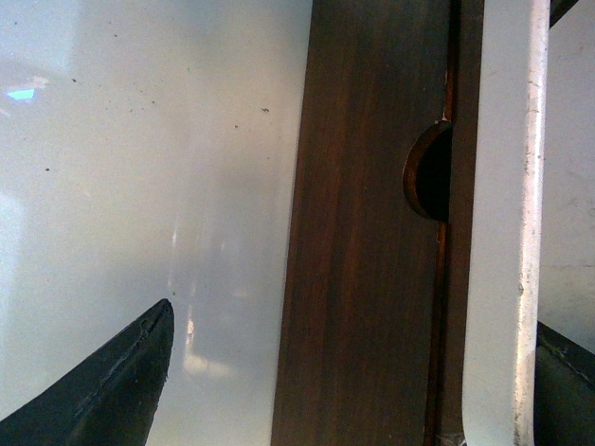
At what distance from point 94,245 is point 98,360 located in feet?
0.397

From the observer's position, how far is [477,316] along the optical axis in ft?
0.288

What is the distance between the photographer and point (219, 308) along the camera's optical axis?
0.699 feet

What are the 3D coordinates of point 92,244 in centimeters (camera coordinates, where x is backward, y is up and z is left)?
(-18.0, -1.1, 9.9)

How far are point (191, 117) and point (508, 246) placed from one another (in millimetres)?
173

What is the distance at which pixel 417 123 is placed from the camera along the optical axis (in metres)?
0.150

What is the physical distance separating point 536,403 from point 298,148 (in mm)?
188

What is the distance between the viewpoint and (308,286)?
0.690ft

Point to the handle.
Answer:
(432, 173)

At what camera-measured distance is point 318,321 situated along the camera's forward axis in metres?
0.197

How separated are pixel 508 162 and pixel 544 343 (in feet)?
0.134

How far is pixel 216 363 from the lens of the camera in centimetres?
21.2

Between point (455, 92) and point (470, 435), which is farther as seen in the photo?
point (455, 92)

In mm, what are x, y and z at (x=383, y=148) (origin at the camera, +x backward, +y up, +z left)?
(-167, 33, -38)

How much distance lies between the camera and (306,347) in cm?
20.4

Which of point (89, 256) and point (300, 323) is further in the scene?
point (300, 323)

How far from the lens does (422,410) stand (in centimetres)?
12.8

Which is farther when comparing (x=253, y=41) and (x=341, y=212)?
(x=253, y=41)
